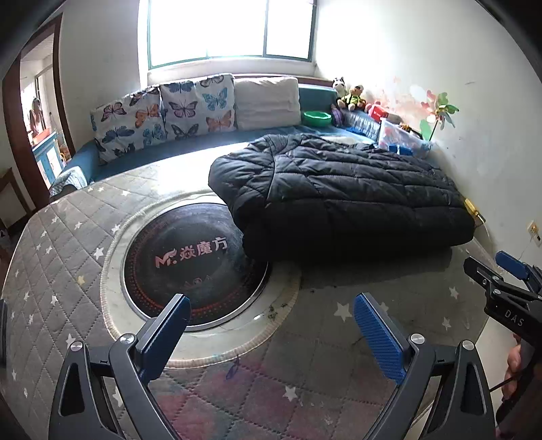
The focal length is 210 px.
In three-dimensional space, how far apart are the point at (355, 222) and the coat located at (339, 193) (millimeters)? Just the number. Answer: 29
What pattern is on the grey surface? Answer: It has small, light-coloured stars scattered across it.
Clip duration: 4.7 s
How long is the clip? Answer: 4.7 seconds
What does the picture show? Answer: A black quilted item lies on a grey surface beside a round black patch with lettering, with robot grippers in front and a cushioned blue seat under a window behind.
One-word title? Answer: Jacket
